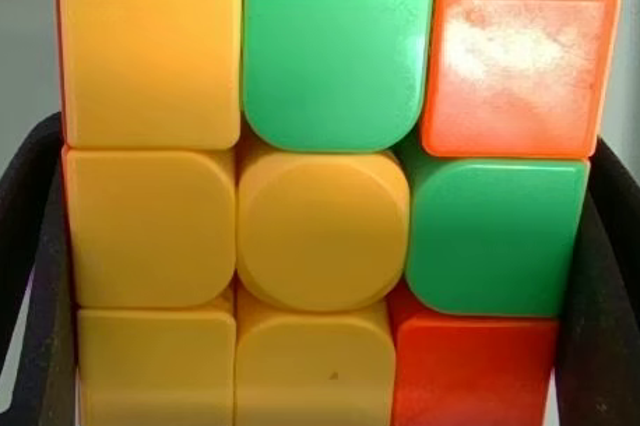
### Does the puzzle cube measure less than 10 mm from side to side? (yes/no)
No.

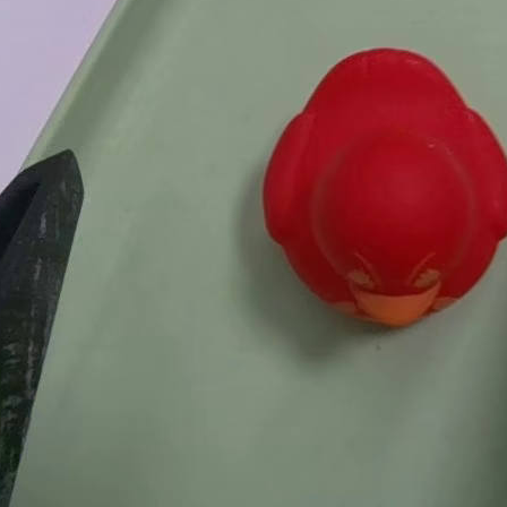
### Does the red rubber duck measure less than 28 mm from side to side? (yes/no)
No.

